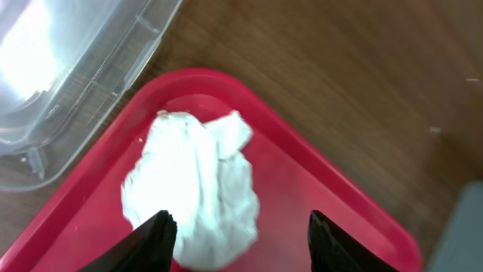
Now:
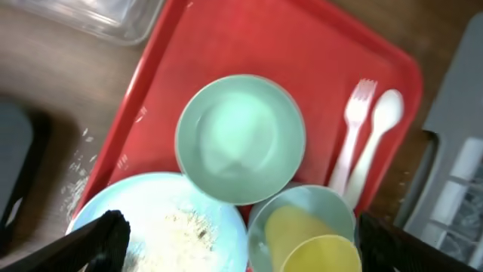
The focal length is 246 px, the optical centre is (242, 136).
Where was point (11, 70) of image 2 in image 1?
out of view
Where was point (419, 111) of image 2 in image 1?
out of view
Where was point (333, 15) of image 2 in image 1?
[336, 178]
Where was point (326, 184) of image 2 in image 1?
out of view
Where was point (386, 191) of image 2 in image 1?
out of view
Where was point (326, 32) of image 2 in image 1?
[323, 193]
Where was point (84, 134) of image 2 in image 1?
out of view
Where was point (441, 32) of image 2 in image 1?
[437, 198]
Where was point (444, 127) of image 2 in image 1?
out of view
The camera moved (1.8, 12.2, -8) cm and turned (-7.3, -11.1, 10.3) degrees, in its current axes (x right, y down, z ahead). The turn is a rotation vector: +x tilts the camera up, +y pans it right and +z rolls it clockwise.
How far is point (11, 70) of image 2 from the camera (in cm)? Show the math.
In image 1: out of view, so can't triangulate
Estimated depth ≈ 22.7 cm
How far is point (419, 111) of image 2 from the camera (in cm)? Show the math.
In image 1: out of view, so can't triangulate
Estimated depth ≈ 31.0 cm
